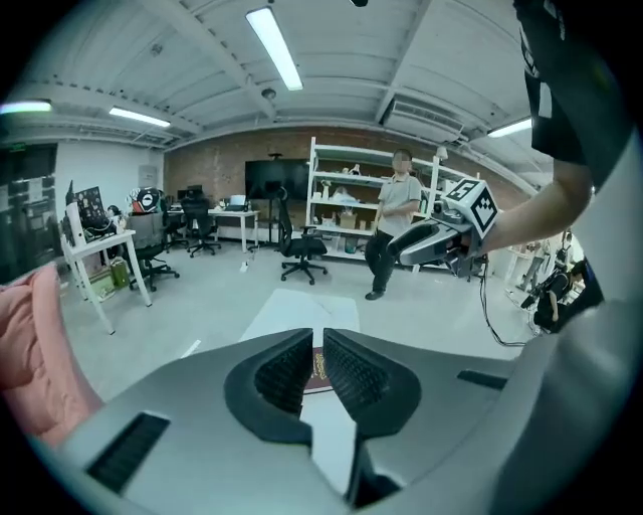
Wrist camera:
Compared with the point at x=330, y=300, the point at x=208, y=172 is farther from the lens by 2.14 m.
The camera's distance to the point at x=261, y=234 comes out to 3.32 m.
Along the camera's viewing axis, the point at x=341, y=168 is 2.75 m out.
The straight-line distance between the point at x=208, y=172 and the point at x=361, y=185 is 3.69 m.
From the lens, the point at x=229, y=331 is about 1.11 m away.
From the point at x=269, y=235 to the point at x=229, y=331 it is 2.28 m.
